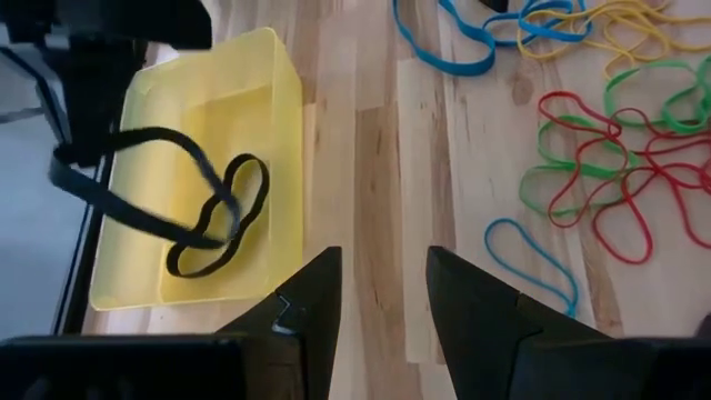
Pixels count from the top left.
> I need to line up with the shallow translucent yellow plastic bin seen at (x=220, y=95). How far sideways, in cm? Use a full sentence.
For the fingers to line up with the shallow translucent yellow plastic bin seen at (x=220, y=95), the hand should shift 17.5 cm left.
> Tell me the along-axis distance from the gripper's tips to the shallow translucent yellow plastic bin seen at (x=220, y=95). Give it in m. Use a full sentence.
Moving straight along its axis, the tool tip reaches the level of the shallow translucent yellow plastic bin seen at (x=220, y=95) after 0.348 m.
